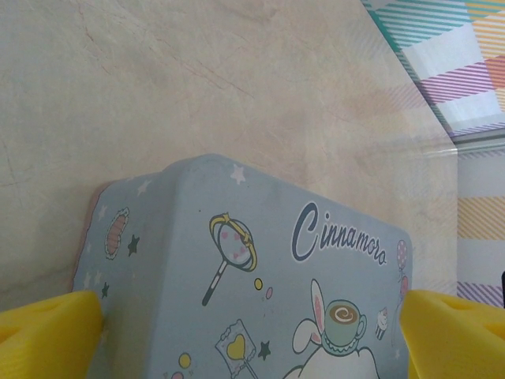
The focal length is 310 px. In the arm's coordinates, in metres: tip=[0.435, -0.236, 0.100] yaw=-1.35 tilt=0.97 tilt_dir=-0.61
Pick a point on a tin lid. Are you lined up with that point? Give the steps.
Tin lid: pixel (260, 269)
Spot straight below the gripper: (247, 307)
Gap right in the image ≈ 0.006 m
Gap up in the image ≈ 0.011 m
Image right, in the arm's axes = (cos(yaw), sin(yaw)) = (cos(-1.35), sin(-1.35)) = (0.219, -0.976)
Image up, in the arm's axes = (-sin(yaw), cos(yaw)) = (0.976, 0.219)
Move = gap right × image right + gap up × image up = 0.006 × (0.219, -0.976) + 0.011 × (0.976, 0.219) = (0.012, -0.003) m
New position = tip + move = (0.435, -0.236) + (0.012, -0.003) = (0.447, -0.239) m
Length of the move = √(0.012² + (-0.003)²) = 0.012 m
Lined up (within 0.02 m)? 0.012 < 0.02, so yes
